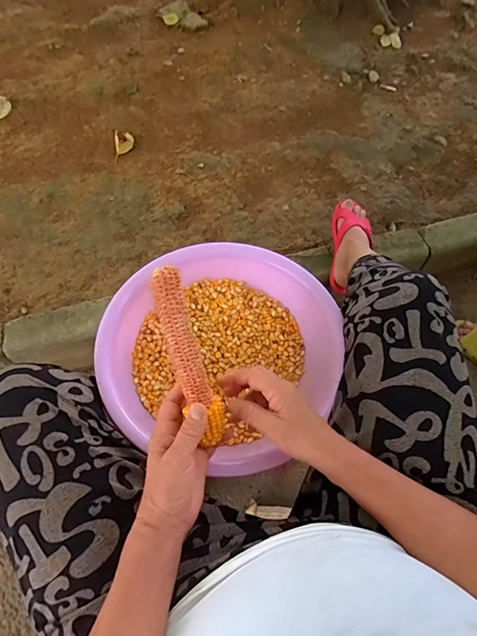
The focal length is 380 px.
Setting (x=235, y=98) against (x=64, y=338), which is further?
(x=235, y=98)

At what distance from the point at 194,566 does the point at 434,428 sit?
0.272 metres

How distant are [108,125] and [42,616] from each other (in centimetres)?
117.7

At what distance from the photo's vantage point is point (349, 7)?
126.6 centimetres

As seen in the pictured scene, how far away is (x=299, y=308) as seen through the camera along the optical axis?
59.3cm

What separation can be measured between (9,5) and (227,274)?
1.609m

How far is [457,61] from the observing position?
1129 millimetres

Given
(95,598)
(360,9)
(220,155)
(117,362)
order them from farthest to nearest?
(360,9) → (220,155) → (117,362) → (95,598)

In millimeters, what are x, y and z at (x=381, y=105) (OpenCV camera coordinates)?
(424, -626, 1117)

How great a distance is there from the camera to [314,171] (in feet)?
3.411

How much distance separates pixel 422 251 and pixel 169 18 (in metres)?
1.203

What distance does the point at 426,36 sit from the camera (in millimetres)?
1198

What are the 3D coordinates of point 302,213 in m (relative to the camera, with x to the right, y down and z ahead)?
(0.166, -0.272, 0.981)

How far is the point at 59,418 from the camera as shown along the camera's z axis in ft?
1.352

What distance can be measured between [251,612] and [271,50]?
147.2cm

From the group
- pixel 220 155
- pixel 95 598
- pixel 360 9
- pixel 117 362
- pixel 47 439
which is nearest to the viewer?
pixel 95 598

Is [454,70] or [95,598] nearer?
[95,598]

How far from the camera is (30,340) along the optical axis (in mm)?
795

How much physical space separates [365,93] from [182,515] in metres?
1.248

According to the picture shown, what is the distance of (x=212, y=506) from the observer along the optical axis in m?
0.409

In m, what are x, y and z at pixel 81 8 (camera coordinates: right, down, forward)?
(-0.577, -1.136, 1.388)

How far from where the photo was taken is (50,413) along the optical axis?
1.351ft

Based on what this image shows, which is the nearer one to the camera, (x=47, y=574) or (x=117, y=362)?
(x=47, y=574)
